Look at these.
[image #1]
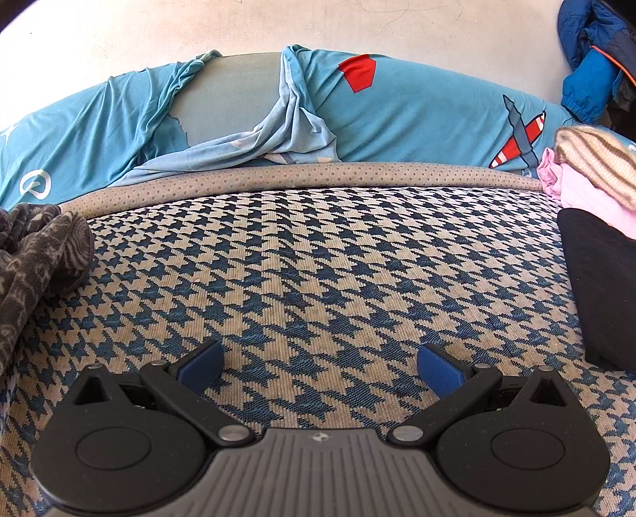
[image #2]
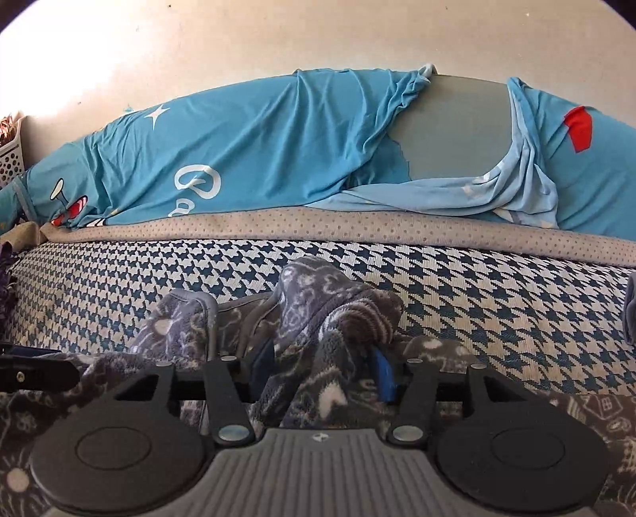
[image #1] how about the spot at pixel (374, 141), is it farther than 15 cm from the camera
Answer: Yes.
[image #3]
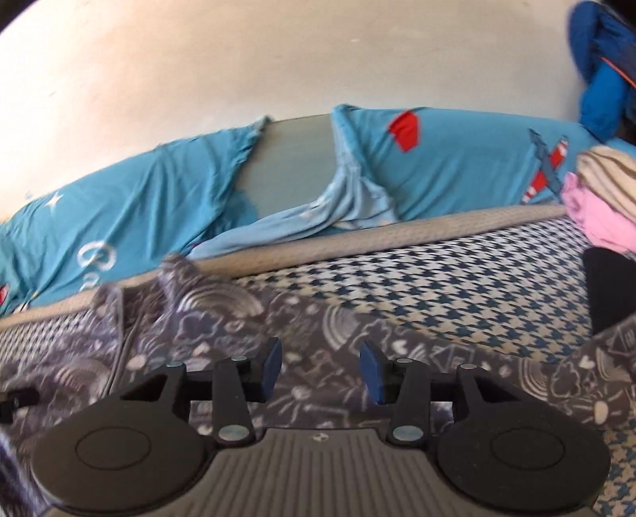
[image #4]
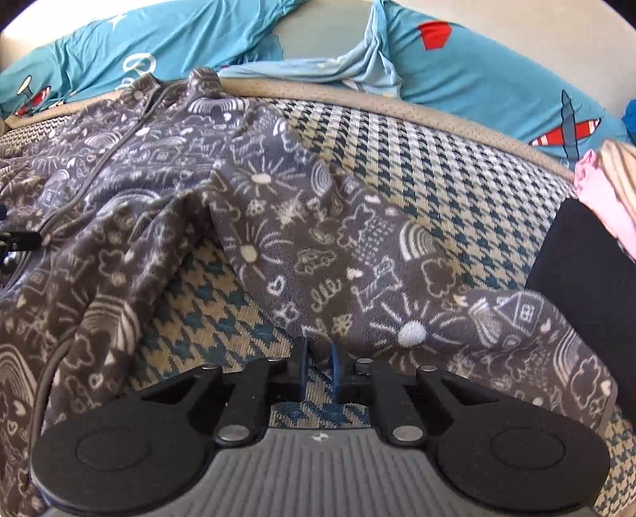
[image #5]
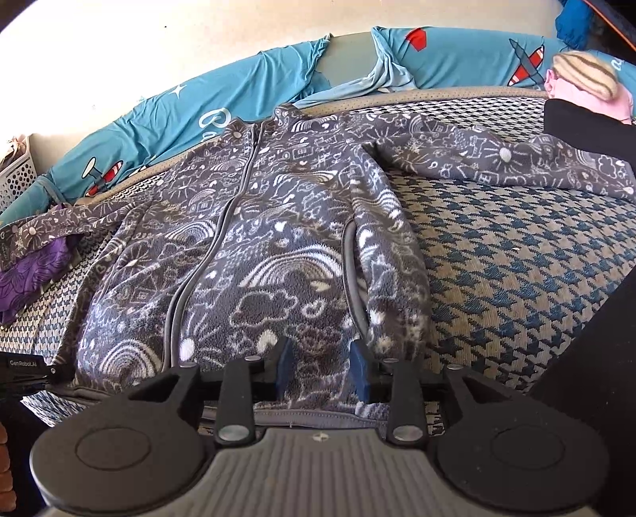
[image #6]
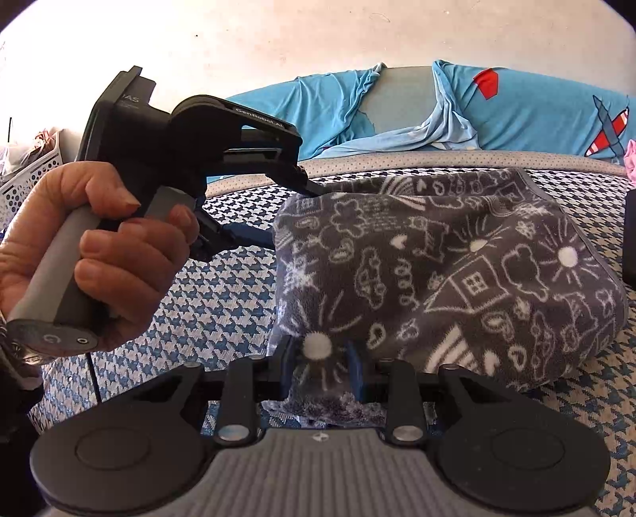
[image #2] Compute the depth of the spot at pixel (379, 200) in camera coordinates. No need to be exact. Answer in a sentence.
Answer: The range from the camera to the spot at pixel (379, 200) is 29 cm.
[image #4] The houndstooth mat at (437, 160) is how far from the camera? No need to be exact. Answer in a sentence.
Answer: Measured from the camera, the houndstooth mat at (437, 160) is 31 cm away.
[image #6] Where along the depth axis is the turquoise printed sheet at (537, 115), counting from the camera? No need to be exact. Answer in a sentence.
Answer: The turquoise printed sheet at (537, 115) appears at a camera distance of 37 cm.
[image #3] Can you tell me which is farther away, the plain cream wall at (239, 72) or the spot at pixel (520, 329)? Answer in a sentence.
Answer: Between the spot at pixel (520, 329) and the plain cream wall at (239, 72), the one that lies farther from the camera is the plain cream wall at (239, 72).
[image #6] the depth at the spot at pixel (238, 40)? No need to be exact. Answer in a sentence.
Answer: The scene depth at the spot at pixel (238, 40) is 46 cm.
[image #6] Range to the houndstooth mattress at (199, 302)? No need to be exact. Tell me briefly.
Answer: The depth of the houndstooth mattress at (199, 302) is 32 cm.
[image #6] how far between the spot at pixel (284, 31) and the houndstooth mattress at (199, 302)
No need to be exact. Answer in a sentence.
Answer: The estimated distance from the houndstooth mattress at (199, 302) to the spot at pixel (284, 31) is 54 cm.
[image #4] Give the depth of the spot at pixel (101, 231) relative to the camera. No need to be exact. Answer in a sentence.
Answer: The z-distance from the camera to the spot at pixel (101, 231) is 17 cm.
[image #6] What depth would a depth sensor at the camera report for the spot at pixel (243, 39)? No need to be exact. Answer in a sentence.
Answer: The range from the camera to the spot at pixel (243, 39) is 46 cm.
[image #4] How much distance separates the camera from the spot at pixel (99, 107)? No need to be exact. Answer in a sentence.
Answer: The camera sees the spot at pixel (99, 107) at a depth of 29 cm.
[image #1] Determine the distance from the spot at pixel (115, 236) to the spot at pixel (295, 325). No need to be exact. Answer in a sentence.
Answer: The vector from the spot at pixel (115, 236) to the spot at pixel (295, 325) has a length of 21 cm.
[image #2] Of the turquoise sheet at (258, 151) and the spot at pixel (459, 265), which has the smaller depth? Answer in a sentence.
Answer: Checking the turquoise sheet at (258, 151) against the spot at pixel (459, 265), the one with less depth is the spot at pixel (459, 265).
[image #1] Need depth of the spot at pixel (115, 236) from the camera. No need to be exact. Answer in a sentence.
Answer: The distance from the camera to the spot at pixel (115, 236) is 24 cm.
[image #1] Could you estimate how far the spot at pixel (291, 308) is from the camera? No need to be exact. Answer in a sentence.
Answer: Relative to the camera, the spot at pixel (291, 308) sits at a depth of 17 cm.
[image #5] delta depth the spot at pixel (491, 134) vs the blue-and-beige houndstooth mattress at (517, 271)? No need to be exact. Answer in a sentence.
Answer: Relative to the blue-and-beige houndstooth mattress at (517, 271), the spot at pixel (491, 134) is further back by 10 cm.
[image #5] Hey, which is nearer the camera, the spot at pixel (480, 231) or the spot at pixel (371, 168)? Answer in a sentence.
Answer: In the comparison between the spot at pixel (480, 231) and the spot at pixel (371, 168), the closer to the camera is the spot at pixel (480, 231).
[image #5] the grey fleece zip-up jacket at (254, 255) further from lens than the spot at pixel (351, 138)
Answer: No.
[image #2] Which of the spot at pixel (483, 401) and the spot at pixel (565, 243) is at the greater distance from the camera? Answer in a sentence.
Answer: Measured from the camera, the farther of the spot at pixel (483, 401) and the spot at pixel (565, 243) is the spot at pixel (565, 243).
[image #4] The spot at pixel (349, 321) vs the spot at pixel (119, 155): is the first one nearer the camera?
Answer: Yes.
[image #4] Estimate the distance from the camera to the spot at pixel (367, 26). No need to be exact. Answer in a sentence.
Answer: The distance from the camera to the spot at pixel (367, 26) is 30 cm.
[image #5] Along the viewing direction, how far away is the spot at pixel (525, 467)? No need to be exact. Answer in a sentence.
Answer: The range from the camera to the spot at pixel (525, 467) is 4 cm.
